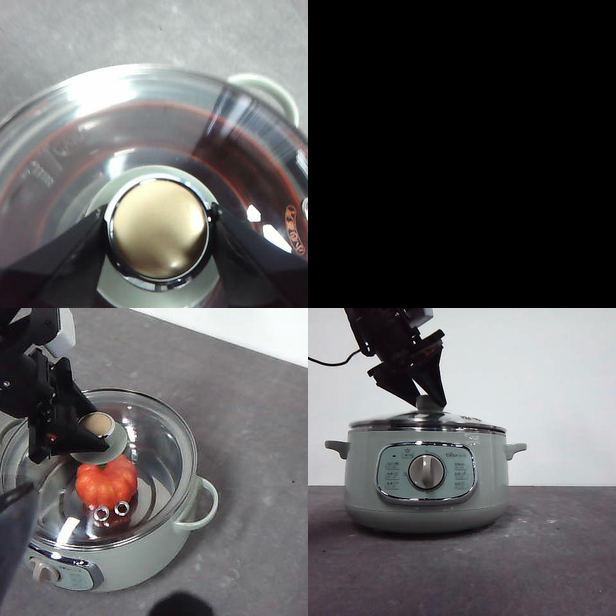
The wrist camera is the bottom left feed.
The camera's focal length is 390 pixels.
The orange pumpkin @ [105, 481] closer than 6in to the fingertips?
nope
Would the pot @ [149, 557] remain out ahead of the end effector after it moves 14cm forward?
yep
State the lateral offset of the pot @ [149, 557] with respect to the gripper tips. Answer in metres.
For the pot @ [149, 557]: 0.028m to the left.
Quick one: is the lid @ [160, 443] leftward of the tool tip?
yep
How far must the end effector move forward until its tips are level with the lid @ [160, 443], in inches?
15.4in more.
